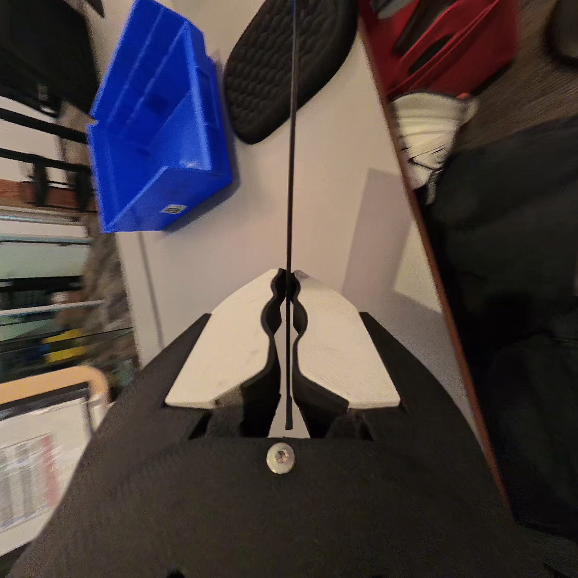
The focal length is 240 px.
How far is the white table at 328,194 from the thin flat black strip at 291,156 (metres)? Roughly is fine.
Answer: Approximately 0.05 m.
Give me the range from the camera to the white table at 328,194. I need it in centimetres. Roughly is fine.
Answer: Approximately 26 cm.
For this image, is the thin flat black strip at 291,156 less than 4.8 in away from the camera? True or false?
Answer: False.
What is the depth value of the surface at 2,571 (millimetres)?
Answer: Approximately 384 mm.
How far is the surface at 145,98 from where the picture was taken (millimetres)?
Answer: Approximately 412 mm.
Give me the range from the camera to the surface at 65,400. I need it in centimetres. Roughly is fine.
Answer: Approximately 45 cm.
